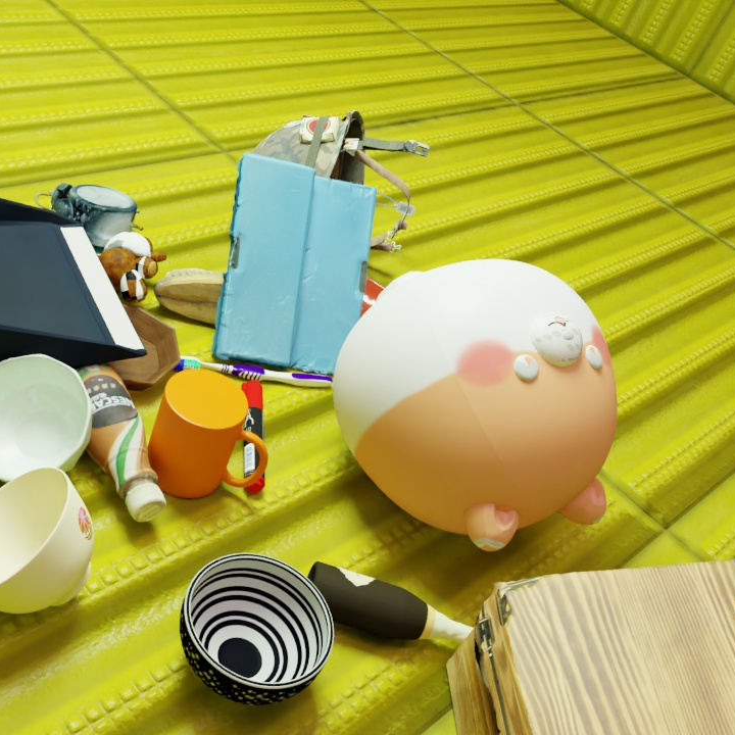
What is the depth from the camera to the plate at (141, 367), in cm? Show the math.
Opposite edges: (153, 315), (130, 390)
Real span parallel to the image plane ≈ 8.2 cm
Span in pixels = √((153 - 130)² + (390 - 315)²) = 78 px
Focal length ≈ 940 px
Depth = focal length · real span / span in pixels = 940 · 8.2 / 78 = 98.8 cm
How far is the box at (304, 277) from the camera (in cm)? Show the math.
Opposite edges: (308, 166), (279, 367)
Real span parallel to the image plane ≈ 23.0 cm
Span in pixels = √((308 - 279)² + (367 - 166)²) = 203 px
Depth = focal length · real span / span in pixels = 940 · 23.0 / 203 = 106.5 cm
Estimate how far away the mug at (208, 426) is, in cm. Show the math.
Opposite edges: (203, 369), (203, 497)
Real span parallel to the image plane ≈ 11.8 cm
Span in pixels = 497 - 369 = 128 px
Depth = focal length · real span / span in pixels = 940 · 11.8 / 128 = 86.7 cm
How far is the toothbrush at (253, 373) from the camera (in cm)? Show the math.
Opposite edges: (178, 363), (332, 383)
Real span parallel to the image plane ≈ 17.1 cm
Span in pixels = √((332 - 178)² + (383 - 363)²) = 155 px
Depth = focal length · real span / span in pixels = 940 · 17.1 / 155 = 103.7 cm
